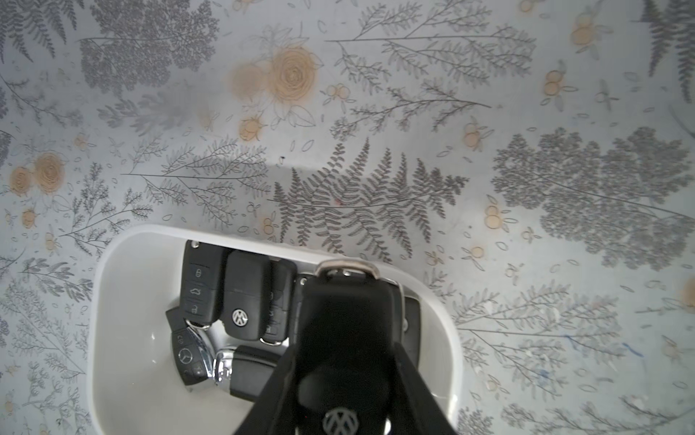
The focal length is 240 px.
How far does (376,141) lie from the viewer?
197mm

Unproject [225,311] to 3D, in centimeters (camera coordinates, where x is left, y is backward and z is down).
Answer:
(9.2, -19.1, 6.9)

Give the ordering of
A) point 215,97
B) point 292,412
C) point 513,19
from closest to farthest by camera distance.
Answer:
point 292,412 → point 513,19 → point 215,97

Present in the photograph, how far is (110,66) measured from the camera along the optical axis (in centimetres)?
24.0

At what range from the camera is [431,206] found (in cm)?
19.2

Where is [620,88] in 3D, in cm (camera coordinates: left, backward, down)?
(-19.0, -16.6, -8.2)

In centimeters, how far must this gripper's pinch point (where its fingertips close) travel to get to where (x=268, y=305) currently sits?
11.7

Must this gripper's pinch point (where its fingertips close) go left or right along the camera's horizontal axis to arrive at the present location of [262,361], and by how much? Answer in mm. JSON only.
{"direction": "left", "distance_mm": 69}

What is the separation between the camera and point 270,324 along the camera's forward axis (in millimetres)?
201

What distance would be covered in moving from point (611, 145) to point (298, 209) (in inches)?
9.18

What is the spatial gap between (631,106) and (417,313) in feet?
0.646

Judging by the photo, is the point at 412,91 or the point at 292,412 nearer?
the point at 292,412

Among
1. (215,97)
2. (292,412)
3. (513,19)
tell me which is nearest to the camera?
(292,412)

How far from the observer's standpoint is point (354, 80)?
7.79 inches

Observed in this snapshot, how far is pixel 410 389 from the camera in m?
0.070

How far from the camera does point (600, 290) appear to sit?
6.82 inches

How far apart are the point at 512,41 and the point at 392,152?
0.111 m

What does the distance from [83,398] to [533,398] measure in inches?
17.20

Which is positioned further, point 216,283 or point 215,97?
point 215,97

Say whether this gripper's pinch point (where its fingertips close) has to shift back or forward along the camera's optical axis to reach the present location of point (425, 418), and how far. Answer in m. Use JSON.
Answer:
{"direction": "back", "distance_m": 0.034}

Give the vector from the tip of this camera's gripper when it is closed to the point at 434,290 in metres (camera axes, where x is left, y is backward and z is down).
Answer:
(-0.072, -0.099, 0.003)

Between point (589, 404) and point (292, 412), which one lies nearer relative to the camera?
point (292, 412)

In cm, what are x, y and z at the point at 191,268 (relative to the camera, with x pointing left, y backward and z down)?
(12.1, -19.3, 3.8)

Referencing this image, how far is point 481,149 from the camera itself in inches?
7.23

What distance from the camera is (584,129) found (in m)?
0.171

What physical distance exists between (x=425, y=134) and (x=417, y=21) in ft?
0.266

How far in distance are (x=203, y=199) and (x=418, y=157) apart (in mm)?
195
